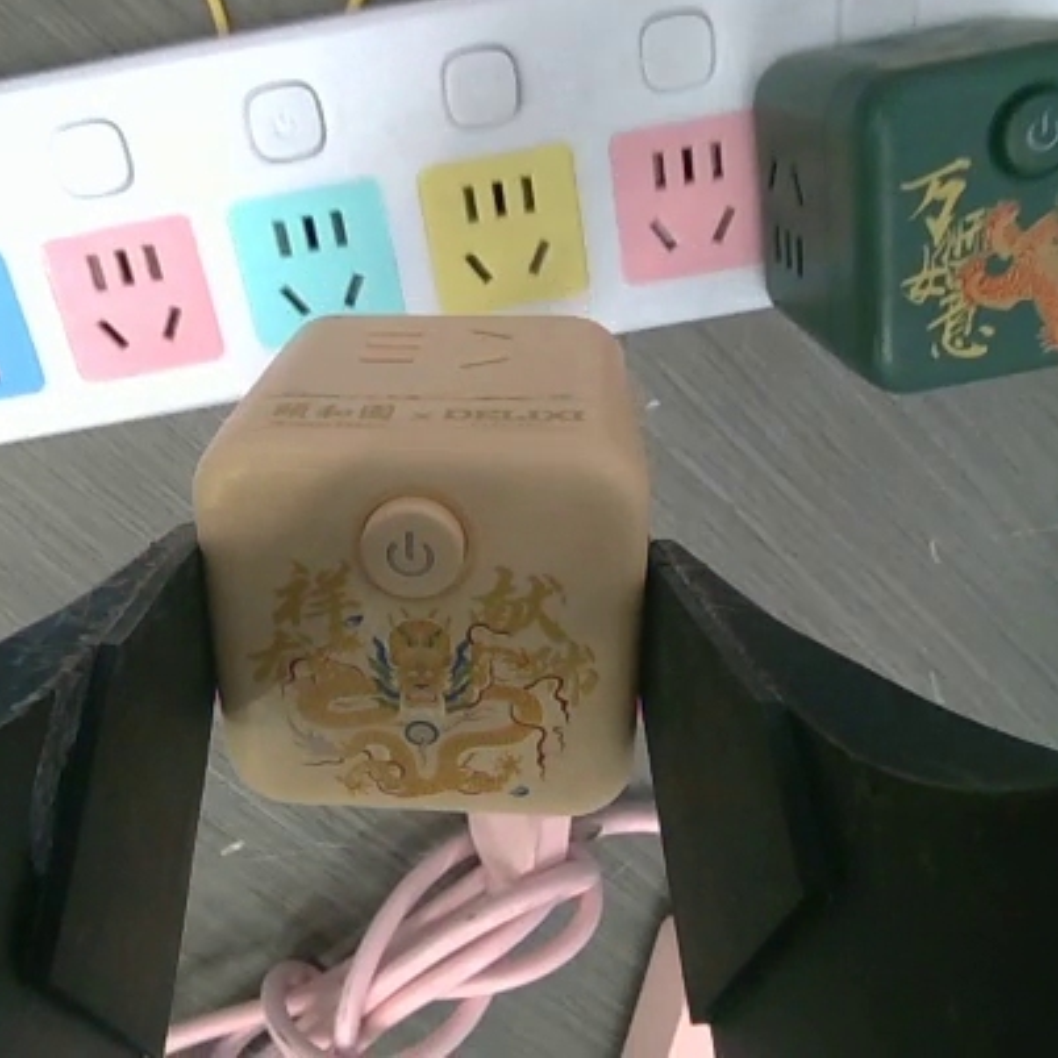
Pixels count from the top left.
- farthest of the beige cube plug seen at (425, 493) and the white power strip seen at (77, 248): the white power strip
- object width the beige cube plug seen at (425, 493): 5.3 cm
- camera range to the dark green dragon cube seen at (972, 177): 16.8 cm
